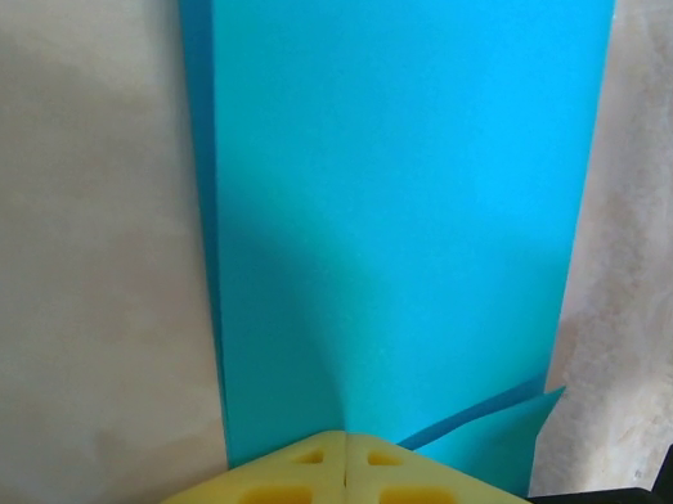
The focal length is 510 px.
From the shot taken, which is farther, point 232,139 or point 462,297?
point 462,297

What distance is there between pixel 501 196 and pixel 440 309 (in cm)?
2.8

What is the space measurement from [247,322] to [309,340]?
12 millimetres

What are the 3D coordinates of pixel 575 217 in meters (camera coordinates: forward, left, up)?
(0.132, -0.063, 0.009)

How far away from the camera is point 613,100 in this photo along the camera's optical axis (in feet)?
0.47

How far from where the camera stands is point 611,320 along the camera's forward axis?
0.18 meters

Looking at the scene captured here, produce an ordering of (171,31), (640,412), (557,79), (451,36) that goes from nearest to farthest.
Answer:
(171,31) < (451,36) < (557,79) < (640,412)

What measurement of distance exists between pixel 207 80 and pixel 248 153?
0.01 m

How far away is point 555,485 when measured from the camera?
0.18 m

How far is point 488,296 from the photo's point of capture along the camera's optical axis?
0.11 metres

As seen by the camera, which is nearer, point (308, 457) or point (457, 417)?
point (308, 457)

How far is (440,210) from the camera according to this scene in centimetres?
9.6

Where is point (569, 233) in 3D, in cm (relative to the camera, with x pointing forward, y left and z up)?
(13.1, -6.1, 0.5)

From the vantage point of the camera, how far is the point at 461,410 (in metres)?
0.12

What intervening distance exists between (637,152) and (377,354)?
5.01 inches

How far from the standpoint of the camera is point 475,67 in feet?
0.31

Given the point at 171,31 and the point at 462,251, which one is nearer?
the point at 171,31

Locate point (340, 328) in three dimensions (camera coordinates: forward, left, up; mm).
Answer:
(85, -1, -13)

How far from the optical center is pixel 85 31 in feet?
0.18

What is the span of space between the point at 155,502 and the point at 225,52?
0.06 meters

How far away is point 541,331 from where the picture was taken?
5.22 inches

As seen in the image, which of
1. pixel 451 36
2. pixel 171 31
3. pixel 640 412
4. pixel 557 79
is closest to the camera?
pixel 171 31

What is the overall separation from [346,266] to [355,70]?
0.100ft
